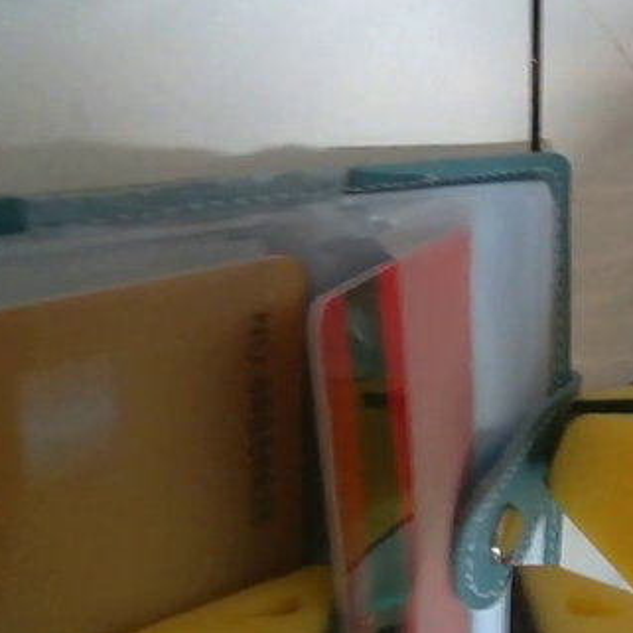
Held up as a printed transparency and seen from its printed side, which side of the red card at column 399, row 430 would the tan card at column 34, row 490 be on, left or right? left
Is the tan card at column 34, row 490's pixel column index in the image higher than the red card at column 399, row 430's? no
